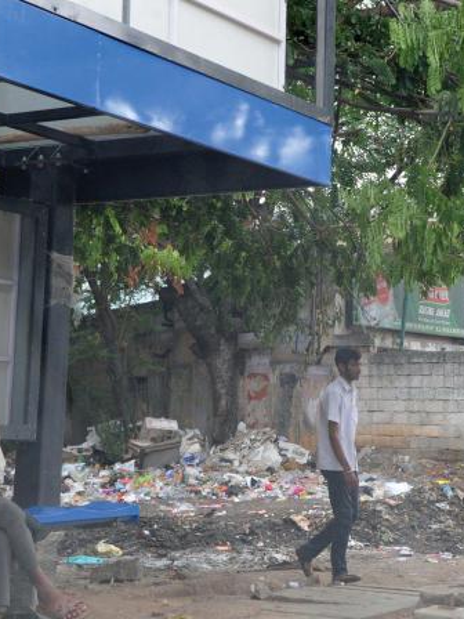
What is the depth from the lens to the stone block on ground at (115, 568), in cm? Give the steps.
Edge pixels: (89, 573), (142, 568)
True span across the line of sight ~ 38.4 cm
Span in pixels = sqrt((142 - 89)**2 + (573 - 568)**2) = 53 px
Focal length ~ 1220 px
Depth = focal length * true span / span in pixels = 1220 * 38.4 / 53 = 883.9 cm
